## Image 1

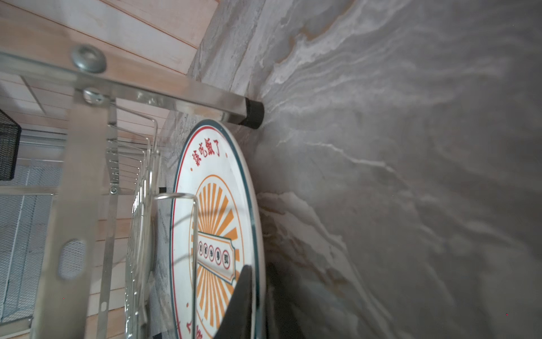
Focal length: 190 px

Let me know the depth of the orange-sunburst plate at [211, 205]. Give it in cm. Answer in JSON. {"value_cm": 15.6}
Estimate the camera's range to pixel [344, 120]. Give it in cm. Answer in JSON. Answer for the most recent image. {"value_cm": 7.2}
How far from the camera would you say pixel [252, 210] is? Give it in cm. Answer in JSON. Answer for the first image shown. {"value_cm": 8.3}
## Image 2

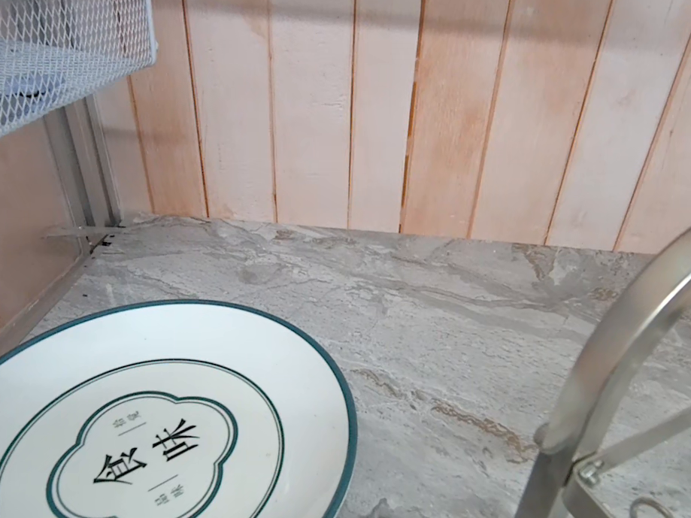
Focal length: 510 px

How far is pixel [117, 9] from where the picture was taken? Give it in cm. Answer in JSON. {"value_cm": 31.8}
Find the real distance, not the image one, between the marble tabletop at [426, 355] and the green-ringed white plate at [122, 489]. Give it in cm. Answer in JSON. {"value_cm": 18.7}
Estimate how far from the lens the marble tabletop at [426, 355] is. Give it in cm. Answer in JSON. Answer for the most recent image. {"value_cm": 32.0}
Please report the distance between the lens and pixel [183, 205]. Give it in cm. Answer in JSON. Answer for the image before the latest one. {"value_cm": 20.2}
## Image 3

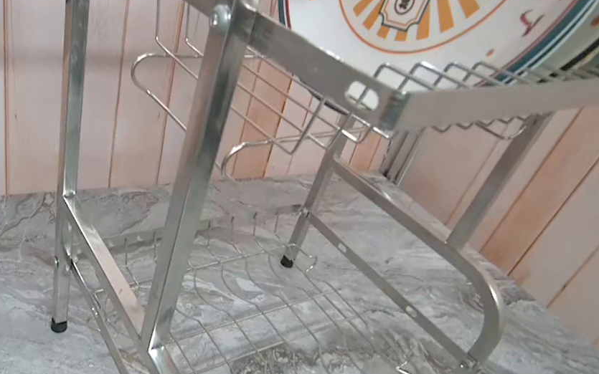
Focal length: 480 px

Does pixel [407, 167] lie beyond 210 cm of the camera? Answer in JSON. {"value": false}
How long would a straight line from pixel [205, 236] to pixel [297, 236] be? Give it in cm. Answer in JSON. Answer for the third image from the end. {"value_cm": 10.2}
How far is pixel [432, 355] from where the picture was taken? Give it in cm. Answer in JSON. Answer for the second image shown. {"value_cm": 32.0}
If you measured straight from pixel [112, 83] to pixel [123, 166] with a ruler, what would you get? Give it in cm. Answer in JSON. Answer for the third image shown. {"value_cm": 11.9}
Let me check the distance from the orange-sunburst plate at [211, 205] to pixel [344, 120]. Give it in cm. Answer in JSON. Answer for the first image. {"value_cm": 12.0}
